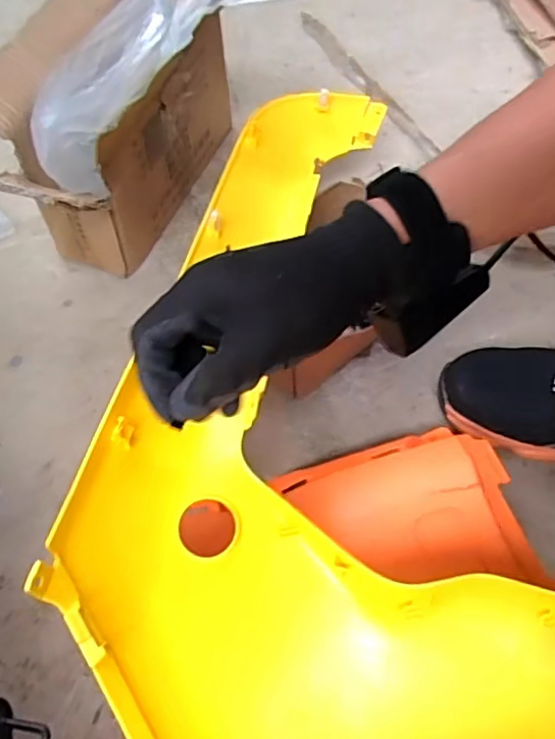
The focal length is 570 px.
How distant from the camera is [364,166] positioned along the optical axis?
756mm

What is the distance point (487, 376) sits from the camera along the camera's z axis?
52.5 cm

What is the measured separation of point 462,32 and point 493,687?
89.5cm

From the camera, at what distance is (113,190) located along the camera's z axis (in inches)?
21.88

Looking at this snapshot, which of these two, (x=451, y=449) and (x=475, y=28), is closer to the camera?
(x=451, y=449)

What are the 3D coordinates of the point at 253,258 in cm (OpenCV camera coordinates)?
(-1.3, -5.8, 29.4)

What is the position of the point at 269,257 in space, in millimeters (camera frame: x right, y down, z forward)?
(-4, -59, 296)

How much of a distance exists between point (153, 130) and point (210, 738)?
1.738ft

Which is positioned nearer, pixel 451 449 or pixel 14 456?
pixel 451 449

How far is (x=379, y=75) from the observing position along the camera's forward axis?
31.74 inches

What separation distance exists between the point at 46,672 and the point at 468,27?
3.320ft

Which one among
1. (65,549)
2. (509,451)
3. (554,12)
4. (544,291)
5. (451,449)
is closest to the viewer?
(65,549)

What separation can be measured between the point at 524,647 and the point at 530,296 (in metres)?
0.376

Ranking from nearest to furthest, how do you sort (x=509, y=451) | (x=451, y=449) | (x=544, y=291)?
(x=451, y=449) < (x=509, y=451) < (x=544, y=291)

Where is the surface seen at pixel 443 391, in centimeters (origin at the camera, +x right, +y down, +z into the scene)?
(15.7, 2.1, 54.9)

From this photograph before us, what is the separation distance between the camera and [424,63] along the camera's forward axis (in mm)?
832

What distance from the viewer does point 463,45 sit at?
0.857 m

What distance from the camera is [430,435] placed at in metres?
0.530

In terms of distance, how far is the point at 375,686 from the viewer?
37.5cm

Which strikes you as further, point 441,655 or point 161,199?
point 161,199

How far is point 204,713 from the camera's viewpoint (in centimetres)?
36.0

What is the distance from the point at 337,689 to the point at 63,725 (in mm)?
241

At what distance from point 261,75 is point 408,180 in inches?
26.50
